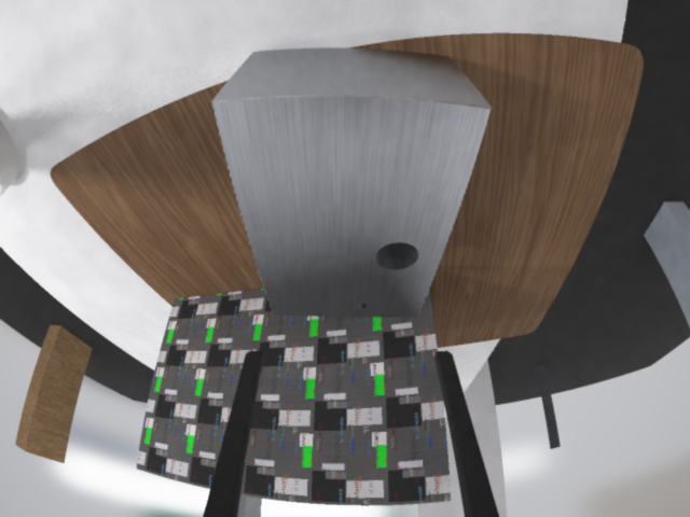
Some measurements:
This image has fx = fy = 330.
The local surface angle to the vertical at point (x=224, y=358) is 0 degrees.
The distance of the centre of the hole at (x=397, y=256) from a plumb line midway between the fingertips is 35 millimetres.
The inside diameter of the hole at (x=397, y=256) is 21 millimetres.
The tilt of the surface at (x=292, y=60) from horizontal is 90 degrees.
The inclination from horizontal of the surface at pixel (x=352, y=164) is 0 degrees.
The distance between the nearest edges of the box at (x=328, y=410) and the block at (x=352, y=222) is 27 millimetres.
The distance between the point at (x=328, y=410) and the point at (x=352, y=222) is 140 millimetres.
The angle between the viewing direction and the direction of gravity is 52 degrees.
